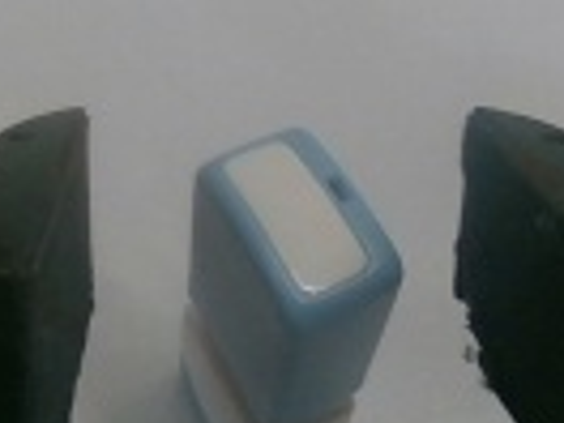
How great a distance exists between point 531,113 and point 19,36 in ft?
0.342

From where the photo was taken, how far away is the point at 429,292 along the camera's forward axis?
0.163m

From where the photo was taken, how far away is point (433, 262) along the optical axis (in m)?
0.167

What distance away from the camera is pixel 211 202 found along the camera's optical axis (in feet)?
0.334

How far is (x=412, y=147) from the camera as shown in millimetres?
179

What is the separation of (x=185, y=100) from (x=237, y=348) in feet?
0.258

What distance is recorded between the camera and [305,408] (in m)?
0.115

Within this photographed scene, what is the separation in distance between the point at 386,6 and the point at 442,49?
1.6 cm

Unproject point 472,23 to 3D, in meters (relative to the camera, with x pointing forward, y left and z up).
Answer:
(0.199, -0.040, 0.040)

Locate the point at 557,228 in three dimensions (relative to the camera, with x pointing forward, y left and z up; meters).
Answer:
(0.082, -0.023, -0.001)

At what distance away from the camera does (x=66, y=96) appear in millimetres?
178

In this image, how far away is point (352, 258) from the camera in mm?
97

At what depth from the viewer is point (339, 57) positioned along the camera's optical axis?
7.48 inches

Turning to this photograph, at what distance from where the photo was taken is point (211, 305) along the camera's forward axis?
11.4 centimetres

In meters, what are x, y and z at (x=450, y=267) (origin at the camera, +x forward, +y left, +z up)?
(0.167, -0.029, -0.009)
